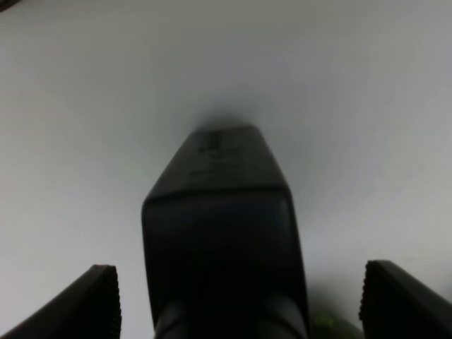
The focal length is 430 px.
What's the left-right separation from the fingertips to the dark green bottle @ [222, 205]?
Answer: Left 0.5cm
Work out how far the dark green bottle @ [222, 205] is from the camera's viewpoint.
Answer: About 8.8cm
What's the vertical misalignment between the gripper heading and the dark green bottle @ [222, 205], seen in the wrist cam?
Answer: Up 3.5cm
